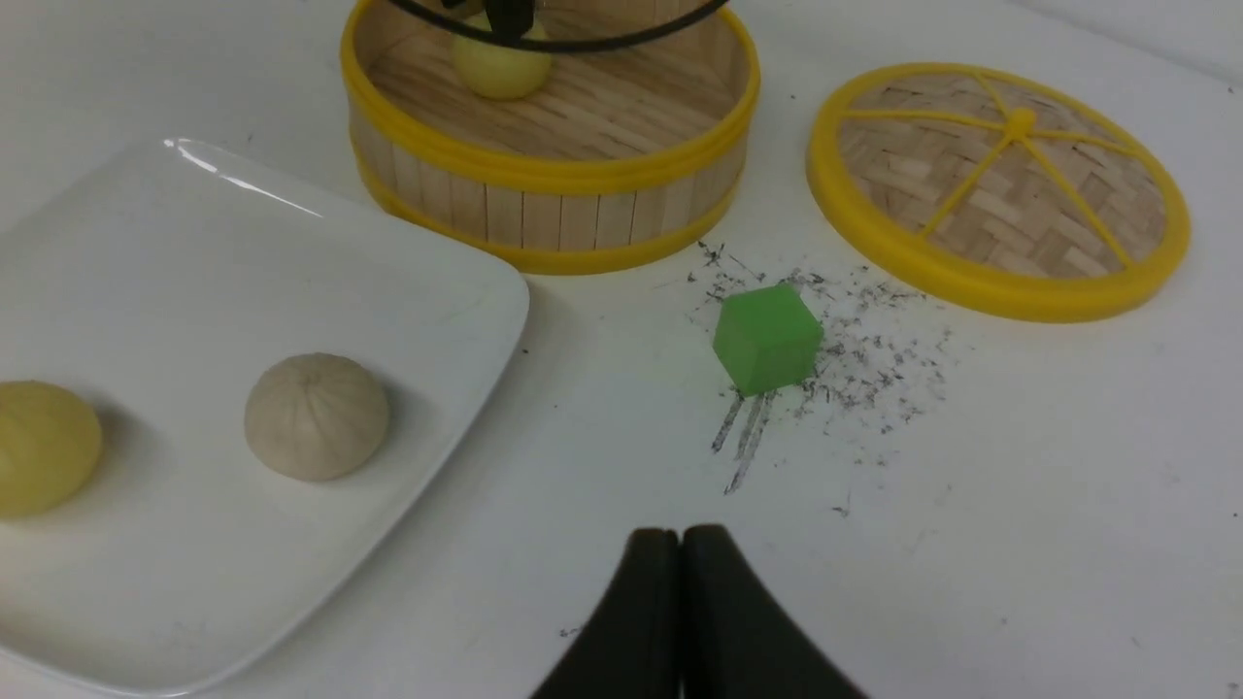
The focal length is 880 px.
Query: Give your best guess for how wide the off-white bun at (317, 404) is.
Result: Around 51 mm.
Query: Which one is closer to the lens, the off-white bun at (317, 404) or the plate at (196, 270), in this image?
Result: The off-white bun.
